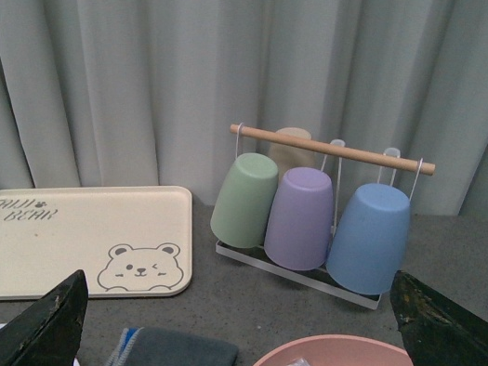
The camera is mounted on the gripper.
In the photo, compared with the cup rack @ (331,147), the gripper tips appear lower.
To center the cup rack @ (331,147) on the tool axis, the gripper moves 16 centimetres right and 11 centimetres down.
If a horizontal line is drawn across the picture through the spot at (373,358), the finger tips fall above it.
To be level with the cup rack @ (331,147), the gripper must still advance 37 centimetres.
